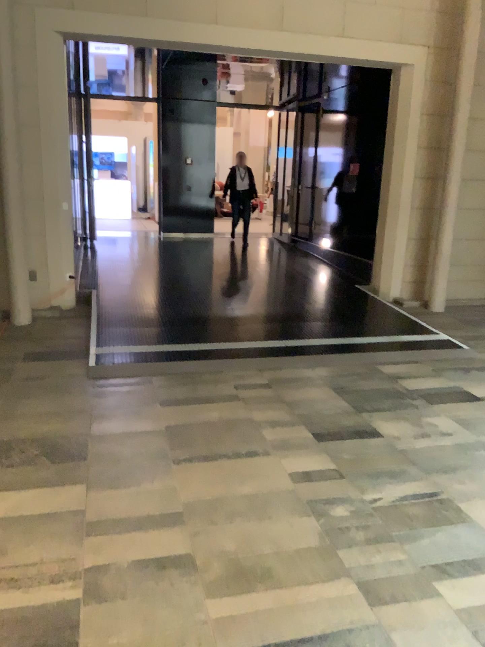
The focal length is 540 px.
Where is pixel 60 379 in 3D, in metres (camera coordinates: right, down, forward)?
(-1.42, 0.45, 4.21)

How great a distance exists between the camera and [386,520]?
257 cm

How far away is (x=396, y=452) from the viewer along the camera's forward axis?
3234mm

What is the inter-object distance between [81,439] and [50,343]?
1978mm

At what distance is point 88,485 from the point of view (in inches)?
109

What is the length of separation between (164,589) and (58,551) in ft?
1.69

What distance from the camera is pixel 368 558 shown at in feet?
7.56

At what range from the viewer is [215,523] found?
8.23ft

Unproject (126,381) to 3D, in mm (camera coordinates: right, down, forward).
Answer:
(-914, 468, 4215)

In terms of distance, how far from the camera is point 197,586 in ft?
6.95

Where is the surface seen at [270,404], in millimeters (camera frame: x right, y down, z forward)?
(192, 595, 3887)

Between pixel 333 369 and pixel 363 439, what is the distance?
1331 mm

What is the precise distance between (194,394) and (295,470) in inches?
49.1

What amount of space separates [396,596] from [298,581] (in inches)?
15.1

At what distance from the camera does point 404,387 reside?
430 cm

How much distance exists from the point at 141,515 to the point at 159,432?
2.88 feet

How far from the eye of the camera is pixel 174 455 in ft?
10.2

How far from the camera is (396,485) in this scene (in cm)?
288
